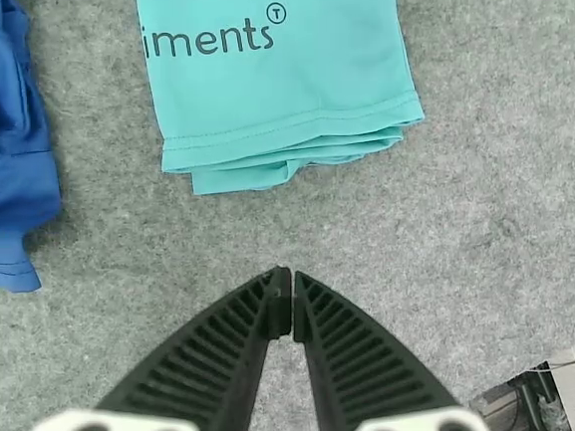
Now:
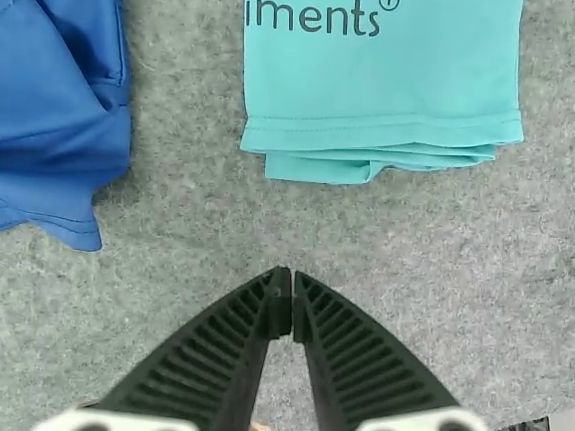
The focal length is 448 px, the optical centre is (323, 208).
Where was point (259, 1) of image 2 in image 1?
[154, 34]
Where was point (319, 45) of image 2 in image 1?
[218, 64]
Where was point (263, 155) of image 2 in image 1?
[189, 175]
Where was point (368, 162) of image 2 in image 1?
[285, 163]
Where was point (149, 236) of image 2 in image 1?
[94, 271]
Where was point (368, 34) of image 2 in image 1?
[263, 47]
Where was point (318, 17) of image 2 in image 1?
[213, 40]
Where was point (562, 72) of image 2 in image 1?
[453, 51]
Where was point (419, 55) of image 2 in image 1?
[313, 57]
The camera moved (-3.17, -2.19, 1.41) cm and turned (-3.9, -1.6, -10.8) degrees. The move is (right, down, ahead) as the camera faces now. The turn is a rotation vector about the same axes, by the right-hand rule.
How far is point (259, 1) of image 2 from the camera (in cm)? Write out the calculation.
Same point in image 1: (154, 34)
Lens distortion: small
Without the rotation = (154, 34) rotated by (3.9, 1.6, 10.8) degrees = (202, -29)
Parallax in x = 202 - 259 = -57 px
Pixels from centre = 202 - 323 = -121 px
Depth = (focal length * move right - pixels from centre * move ahead) / parallax = (448 * (-3.17) - (-121) * 1.41) / (-57) = (-1420.16 - (-170.61)) / (-57) = -1249.55 / (-57) = 21.9 cm
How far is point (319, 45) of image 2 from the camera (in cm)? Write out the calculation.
Same point in image 1: (218, 64)
Lens distortion: small
Without the rotation = (218, 64) rotated by (3.9, 1.6, 10.8) degrees = (261, 14)
Parallax in x = 261 - 319 = -58 px
Pixels from centre = 261 - 323 = -62 px
Depth = (focal length * move right - pixels from centre * move ahead) / parallax = (448 * (-3.17) - (-62) * 1.41) / (-58) = (-1420.16 - (-87.42)) / (-58) = -1332.74 / (-58) = 23.0 cm
